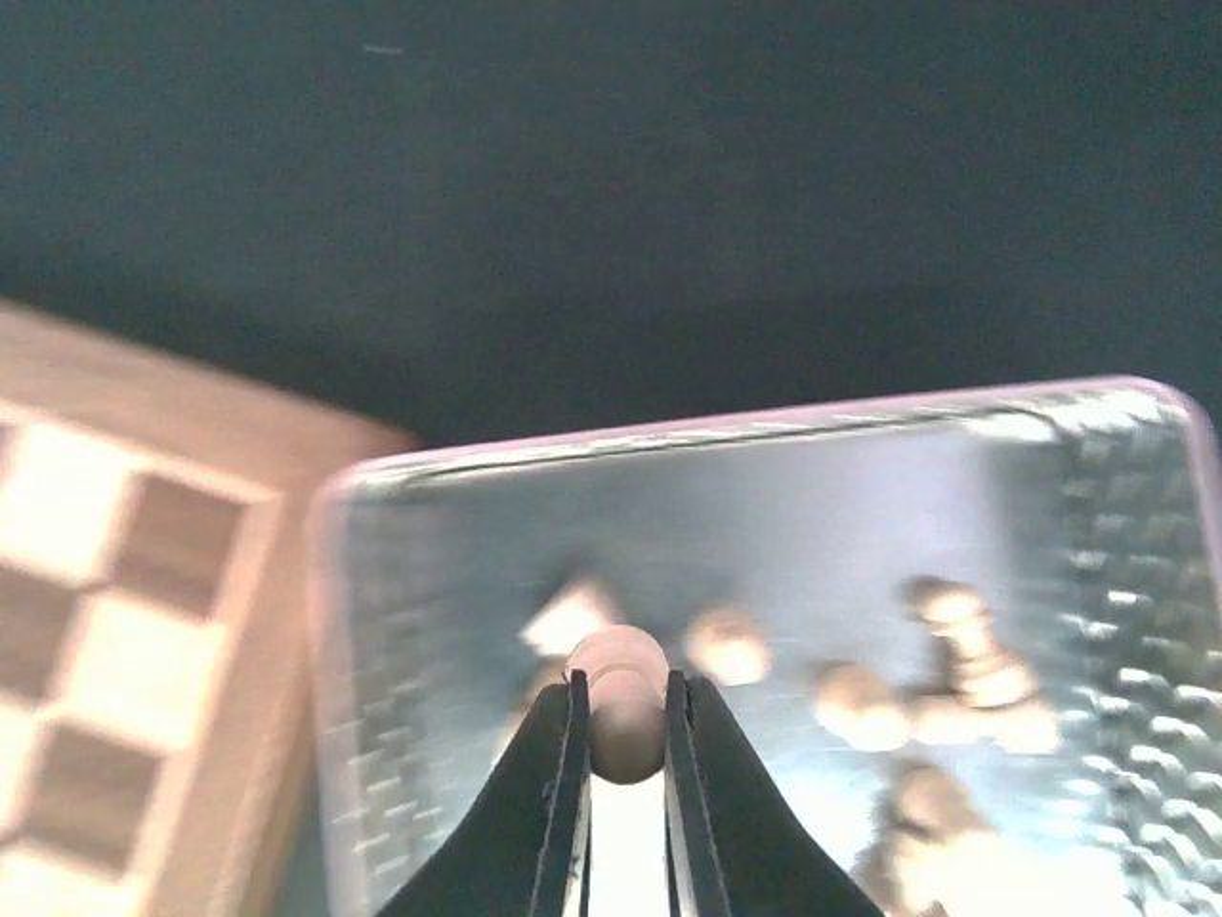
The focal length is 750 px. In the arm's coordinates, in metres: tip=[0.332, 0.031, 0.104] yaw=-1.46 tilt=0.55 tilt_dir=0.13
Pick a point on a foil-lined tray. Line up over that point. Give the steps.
Foil-lined tray: at (1062, 497)
Going straight down, the gripper lands at: (624, 721)
Error right in the picture ≈ 0.110 m
Error up in the picture ≈ 0.032 m
Picture right, in the arm's axes = (cos(yaw), sin(yaw)) = (cos(-1.46), sin(-1.46)) = (0.111, -0.994)
Picture up, in the arm's axes = (-sin(yaw), cos(yaw)) = (0.994, 0.111)
Move = error right × picture right + error up × picture up = 0.110 × (0.111, -0.994) + 0.032 × (0.994, 0.111) = (0.044, -0.106) m
Target = tip + move = (0.332, 0.031) + (0.044, -0.106) = (0.376, -0.075) m
Length of the move = √(0.044² + (-0.106)²) = 0.115 m
Already lined up (within 0.02 m)? 0.115 ≥ 0.02, so no
